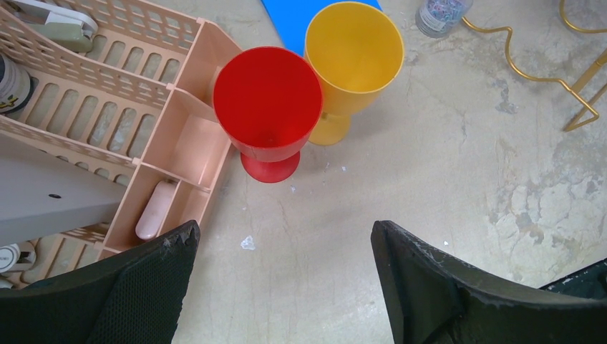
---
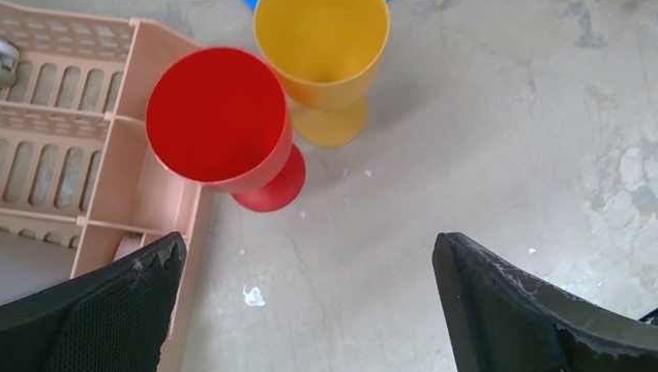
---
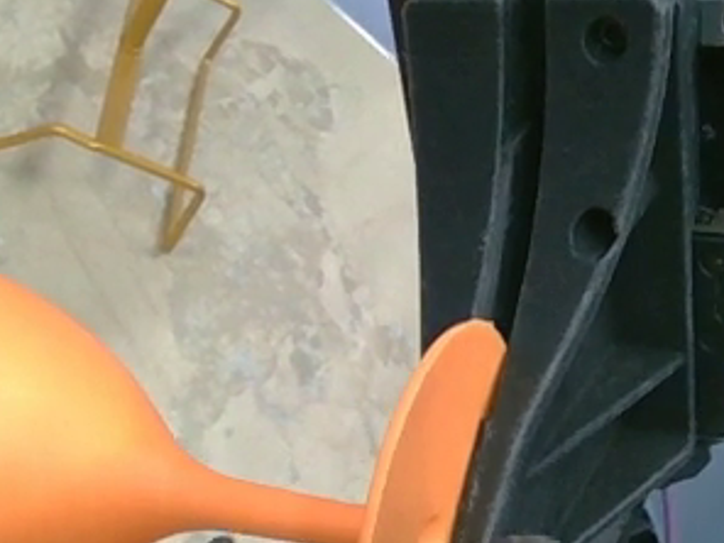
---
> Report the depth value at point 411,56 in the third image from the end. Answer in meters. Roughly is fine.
Looks like 0.45 m.
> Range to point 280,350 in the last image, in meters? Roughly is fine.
0.54 m.
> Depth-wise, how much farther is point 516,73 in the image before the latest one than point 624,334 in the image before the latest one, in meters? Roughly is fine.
It's 0.36 m farther away.
